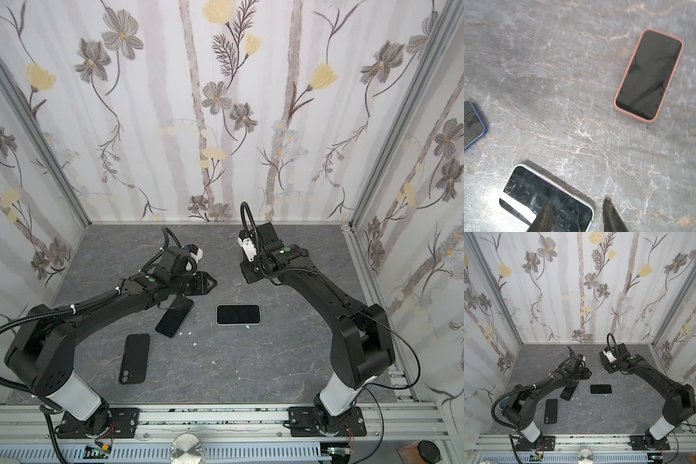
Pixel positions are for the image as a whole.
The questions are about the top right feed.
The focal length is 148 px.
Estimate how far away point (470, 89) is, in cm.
28.5
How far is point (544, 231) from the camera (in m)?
0.07
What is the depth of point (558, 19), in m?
0.29
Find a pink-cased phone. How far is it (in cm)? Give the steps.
Location: (648, 76)
Opposite edges: (632, 116), (666, 33)
Apparent span = √((666 - 632)² + (116 - 33)²) = 90 px
True span ≈ 15.2 cm
Depth = focal length × true span / apparent span = 148 × 15.2 / 90 = 25.0 cm
